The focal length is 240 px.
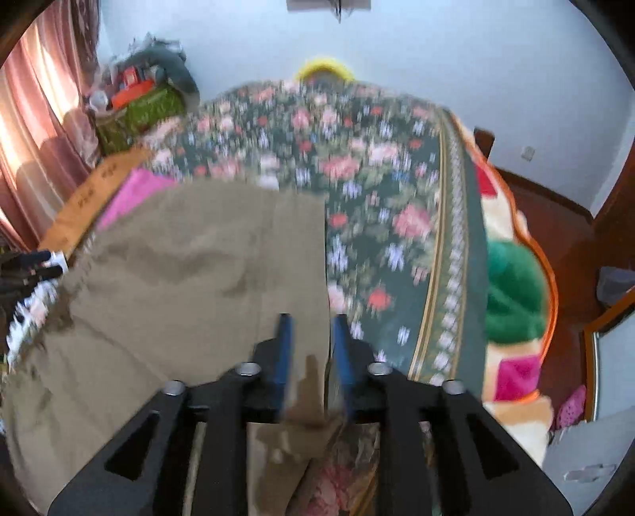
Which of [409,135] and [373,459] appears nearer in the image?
[373,459]

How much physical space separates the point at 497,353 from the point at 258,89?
2.441ft

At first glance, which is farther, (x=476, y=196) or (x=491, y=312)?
(x=476, y=196)

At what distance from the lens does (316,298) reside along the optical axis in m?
0.214

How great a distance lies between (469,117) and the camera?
963mm

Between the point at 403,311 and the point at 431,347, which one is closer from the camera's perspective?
the point at 431,347

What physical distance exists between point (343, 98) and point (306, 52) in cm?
89.2

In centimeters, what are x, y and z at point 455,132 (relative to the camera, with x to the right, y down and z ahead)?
(27.2, -24.5, 35.6)

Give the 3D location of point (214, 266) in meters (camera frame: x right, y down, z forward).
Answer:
(-0.090, 0.003, 0.217)

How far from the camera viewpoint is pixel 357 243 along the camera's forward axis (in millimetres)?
268

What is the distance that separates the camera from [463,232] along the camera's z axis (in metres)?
0.237

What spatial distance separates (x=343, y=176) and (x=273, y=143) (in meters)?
0.219

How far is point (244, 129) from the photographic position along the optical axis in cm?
49.9

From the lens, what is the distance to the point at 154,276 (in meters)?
0.204

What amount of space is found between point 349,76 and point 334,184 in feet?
3.571

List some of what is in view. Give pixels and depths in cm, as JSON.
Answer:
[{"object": "pants", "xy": [178, 278], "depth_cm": 20.5}]

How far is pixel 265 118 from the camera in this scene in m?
0.495

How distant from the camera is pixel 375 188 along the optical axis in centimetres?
32.1
